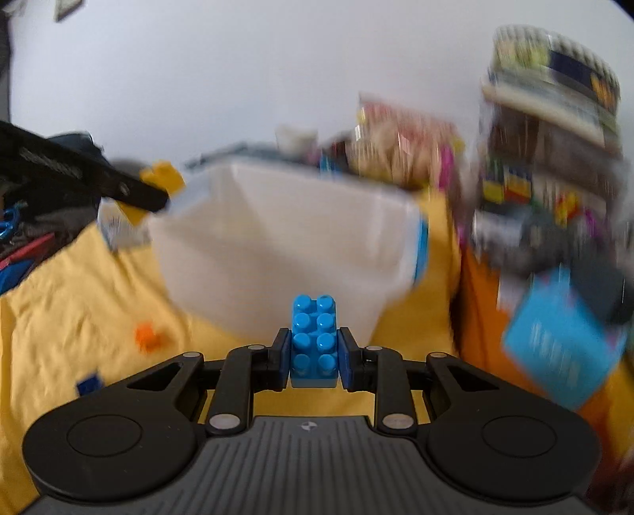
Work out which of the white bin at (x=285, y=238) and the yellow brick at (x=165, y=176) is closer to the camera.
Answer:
the yellow brick
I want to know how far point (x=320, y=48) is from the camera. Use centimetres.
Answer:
about 57.4 cm
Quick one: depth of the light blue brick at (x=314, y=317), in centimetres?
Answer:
about 13.5 cm
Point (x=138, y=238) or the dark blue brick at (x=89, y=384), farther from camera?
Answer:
point (x=138, y=238)
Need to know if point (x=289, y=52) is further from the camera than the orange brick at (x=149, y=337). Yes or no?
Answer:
yes
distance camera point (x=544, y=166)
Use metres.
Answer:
about 0.363 m
